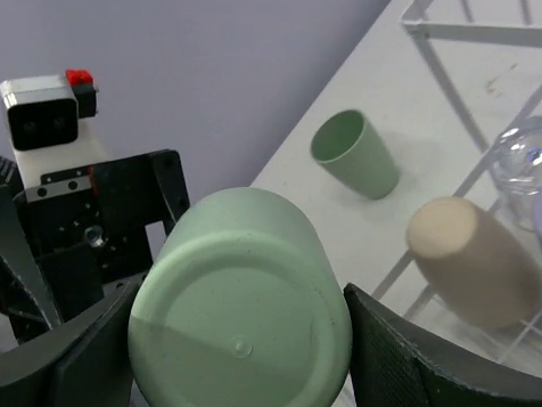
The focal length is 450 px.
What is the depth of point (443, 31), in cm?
28.9
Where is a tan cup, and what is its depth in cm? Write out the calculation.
Position in the image: (473, 259)
Edges: (439, 295), (510, 231)
Apparent size = √((510 - 439)² + (295 - 231)²) = 96 px
Actual size ≈ 6.9 cm
Distance = focal length · actual size / apparent size = 450 · 6.9 / 96 = 32.3 cm
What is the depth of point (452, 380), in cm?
6.8
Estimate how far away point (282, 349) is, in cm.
11.1
